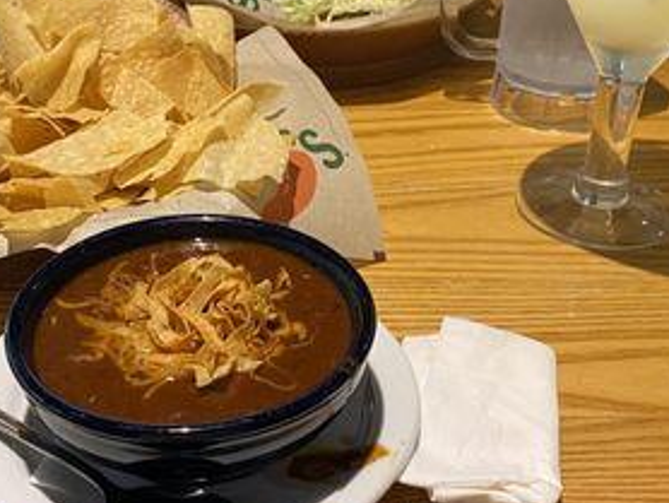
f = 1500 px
Give your best guess for how wide the black soup bowl at pixel (208, 436) is. (Unit: meters)
0.135
Tell me how far into the scene the white plate under bowl at pixel (261, 494) sits, measured from the camera. (Unit: meters)
0.601
How do the basket of tortilla chips and the metal spoon compare, which is closer to the camera?
metal spoon
